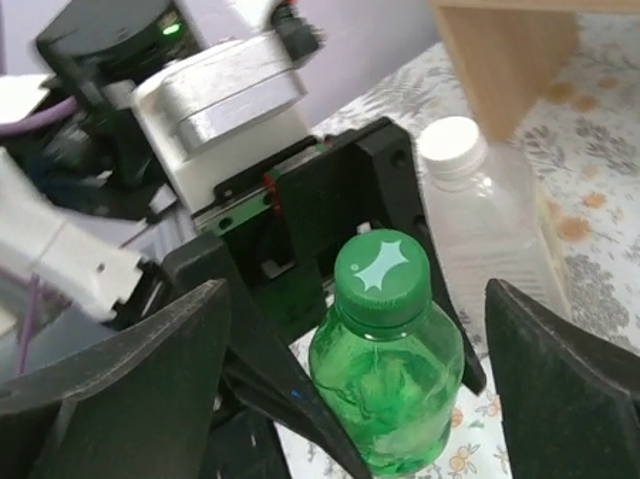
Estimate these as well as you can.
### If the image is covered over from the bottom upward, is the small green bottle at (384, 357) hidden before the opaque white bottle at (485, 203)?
yes

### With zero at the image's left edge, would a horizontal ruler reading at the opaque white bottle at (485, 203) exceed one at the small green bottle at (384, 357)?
yes

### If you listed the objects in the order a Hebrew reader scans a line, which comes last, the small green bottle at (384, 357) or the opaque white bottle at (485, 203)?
the small green bottle

